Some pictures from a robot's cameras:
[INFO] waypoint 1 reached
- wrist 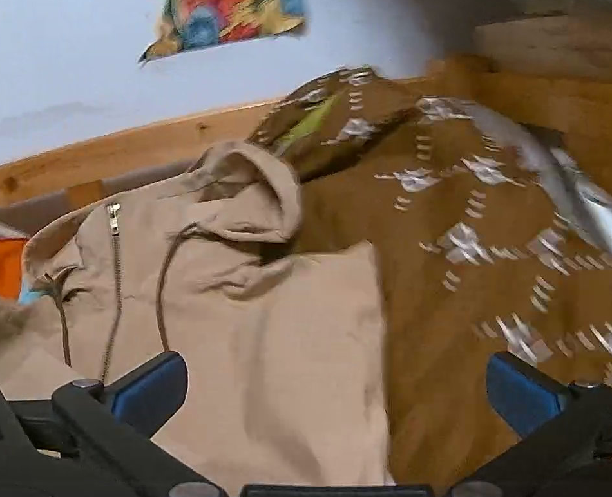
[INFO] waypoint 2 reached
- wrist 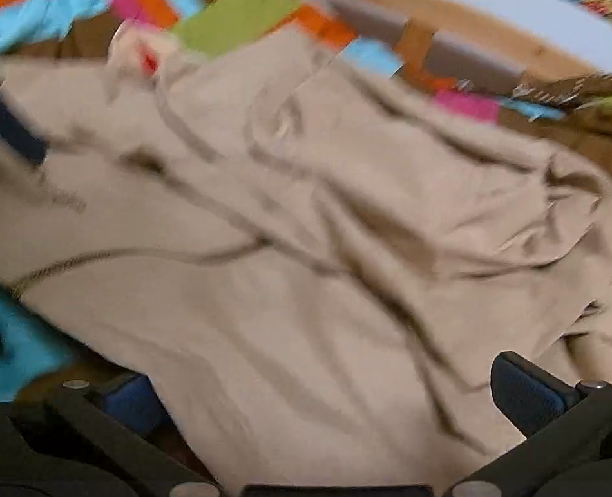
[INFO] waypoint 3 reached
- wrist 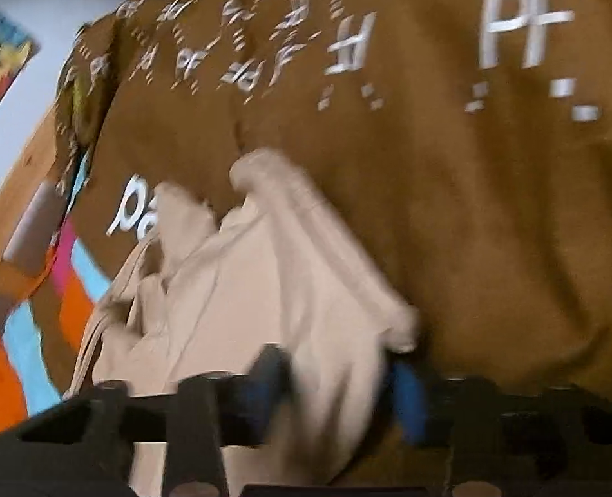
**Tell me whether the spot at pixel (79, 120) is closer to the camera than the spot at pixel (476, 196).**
Nope

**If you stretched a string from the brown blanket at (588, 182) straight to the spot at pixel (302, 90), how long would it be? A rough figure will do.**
172 mm

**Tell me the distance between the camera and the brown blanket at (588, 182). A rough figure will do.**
102 mm

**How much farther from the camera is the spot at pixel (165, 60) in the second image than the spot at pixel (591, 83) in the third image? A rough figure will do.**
381 mm

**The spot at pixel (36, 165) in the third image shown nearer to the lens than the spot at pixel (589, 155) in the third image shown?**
Nope

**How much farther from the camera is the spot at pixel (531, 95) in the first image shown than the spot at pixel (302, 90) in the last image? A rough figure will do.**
222 mm

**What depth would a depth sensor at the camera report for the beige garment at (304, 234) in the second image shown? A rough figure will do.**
316 mm

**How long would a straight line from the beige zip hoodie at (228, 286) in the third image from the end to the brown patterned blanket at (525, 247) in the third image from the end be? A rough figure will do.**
240 mm

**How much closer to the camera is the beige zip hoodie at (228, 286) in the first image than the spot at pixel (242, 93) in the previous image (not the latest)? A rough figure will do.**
69 mm

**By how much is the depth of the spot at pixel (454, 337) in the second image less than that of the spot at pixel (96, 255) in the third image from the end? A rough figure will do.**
178 mm

